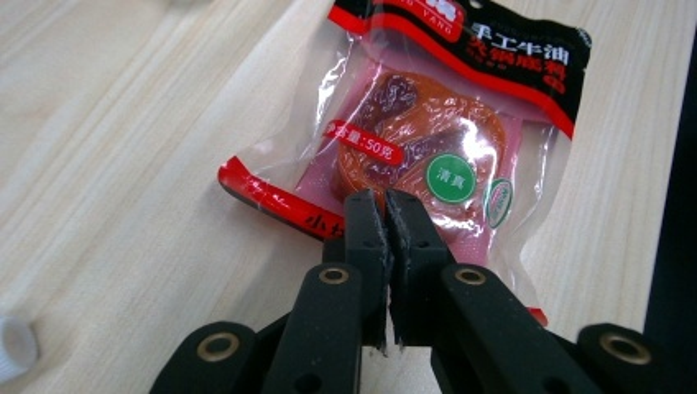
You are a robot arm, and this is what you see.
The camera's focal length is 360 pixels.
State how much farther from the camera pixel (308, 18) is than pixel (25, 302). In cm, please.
Close to 4.9 centimetres.
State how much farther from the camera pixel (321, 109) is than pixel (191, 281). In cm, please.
Close to 2.6 centimetres.
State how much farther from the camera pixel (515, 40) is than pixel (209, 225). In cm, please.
Close to 2.7 centimetres.
